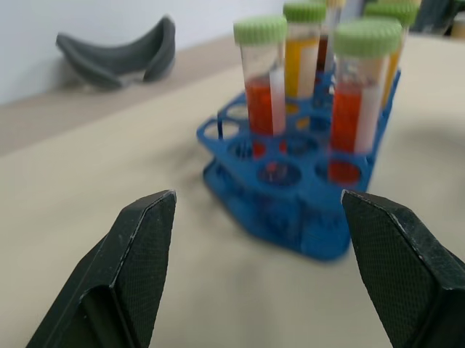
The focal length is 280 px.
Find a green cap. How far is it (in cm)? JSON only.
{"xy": [365, 38], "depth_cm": 15.6}
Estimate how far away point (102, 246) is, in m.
0.06
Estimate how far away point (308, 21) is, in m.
0.23
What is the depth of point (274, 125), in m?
0.22
